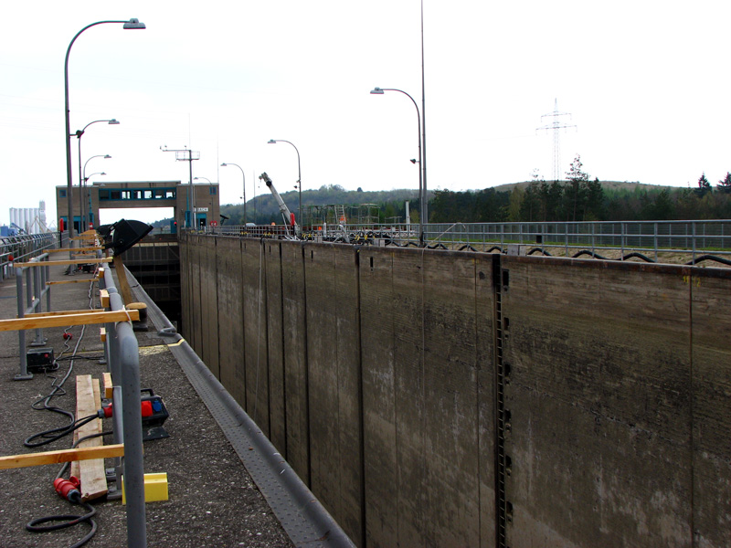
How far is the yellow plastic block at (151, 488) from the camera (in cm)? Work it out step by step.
Opposite edges: (122, 490), (168, 486)
True span: about 37.7 cm
Span in the image = sqrt((168 - 122)^2 + (490 - 486)^2) = 46 px
Focal length: about 630 px
Depth = focal length * true span / span in the image = 630 * 37.7 / 46 = 516.3 cm
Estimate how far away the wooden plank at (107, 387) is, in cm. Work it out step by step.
Opposite edges: (106, 372), (109, 398)
True span: about 27.0 cm
Span in the image = sqrt((109 - 106)^2 + (398 - 372)^2) = 26 px
Depth = focal length * true span / span in the image = 630 * 27.0 / 26 = 654.2 cm
